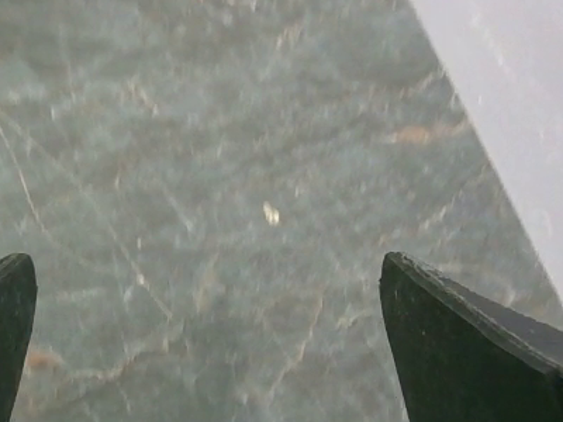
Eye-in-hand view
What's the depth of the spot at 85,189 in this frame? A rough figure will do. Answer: 10 inches
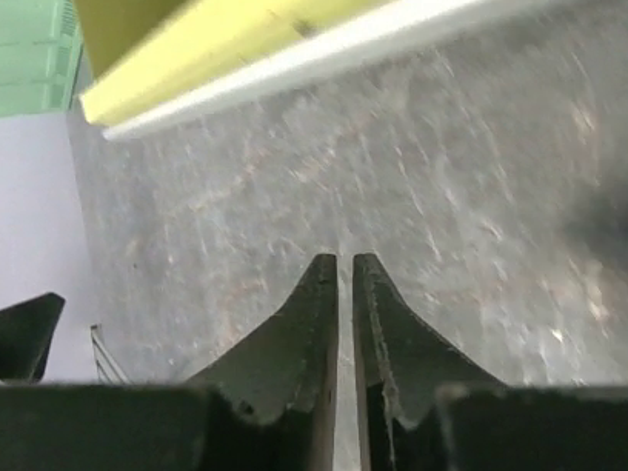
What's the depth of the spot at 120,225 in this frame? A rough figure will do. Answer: 23 inches
